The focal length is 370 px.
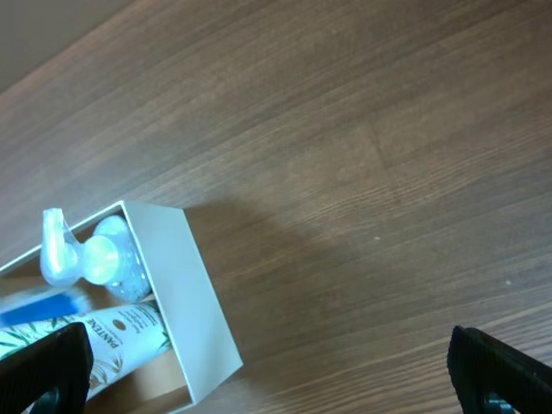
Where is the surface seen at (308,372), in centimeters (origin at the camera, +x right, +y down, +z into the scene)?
(3.3, 16.5, 37.2)

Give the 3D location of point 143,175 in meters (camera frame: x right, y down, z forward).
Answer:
(-0.159, -0.038, 0.448)

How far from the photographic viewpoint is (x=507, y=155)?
0.337 metres

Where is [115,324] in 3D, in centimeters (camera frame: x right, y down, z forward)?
(-13.3, 9.8, 31.0)

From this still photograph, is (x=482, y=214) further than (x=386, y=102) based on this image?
No

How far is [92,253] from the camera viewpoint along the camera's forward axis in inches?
11.59

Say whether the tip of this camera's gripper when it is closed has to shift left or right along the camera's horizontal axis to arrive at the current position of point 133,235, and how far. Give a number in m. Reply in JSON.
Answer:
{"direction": "left", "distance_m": 0.124}

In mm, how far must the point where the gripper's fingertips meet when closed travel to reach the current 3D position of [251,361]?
322

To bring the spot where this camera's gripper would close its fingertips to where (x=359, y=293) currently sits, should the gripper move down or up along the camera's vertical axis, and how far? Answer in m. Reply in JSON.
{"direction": "down", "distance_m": 0.050}

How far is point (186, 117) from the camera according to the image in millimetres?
438

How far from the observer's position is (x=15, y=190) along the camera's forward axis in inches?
19.91

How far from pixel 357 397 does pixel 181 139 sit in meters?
0.333

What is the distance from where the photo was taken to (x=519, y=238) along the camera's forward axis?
32.9 cm

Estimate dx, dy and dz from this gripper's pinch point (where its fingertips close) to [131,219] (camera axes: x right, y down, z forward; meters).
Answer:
(-0.129, -0.024, 0.237)

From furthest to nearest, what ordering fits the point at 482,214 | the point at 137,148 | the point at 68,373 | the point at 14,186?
1. the point at 14,186
2. the point at 137,148
3. the point at 482,214
4. the point at 68,373

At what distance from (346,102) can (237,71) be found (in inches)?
5.20

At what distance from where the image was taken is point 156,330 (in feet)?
1.140

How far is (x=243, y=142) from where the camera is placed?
1.360 ft

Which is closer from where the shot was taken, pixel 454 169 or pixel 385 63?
pixel 454 169

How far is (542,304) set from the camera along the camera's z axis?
0.319m

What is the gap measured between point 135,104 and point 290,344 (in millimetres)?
337

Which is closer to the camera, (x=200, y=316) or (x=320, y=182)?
(x=200, y=316)

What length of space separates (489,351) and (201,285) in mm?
337

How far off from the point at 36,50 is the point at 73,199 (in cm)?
20.6

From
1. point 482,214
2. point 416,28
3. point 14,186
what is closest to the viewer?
point 482,214

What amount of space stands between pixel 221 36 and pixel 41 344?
42.5 cm

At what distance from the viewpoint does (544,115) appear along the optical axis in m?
0.332
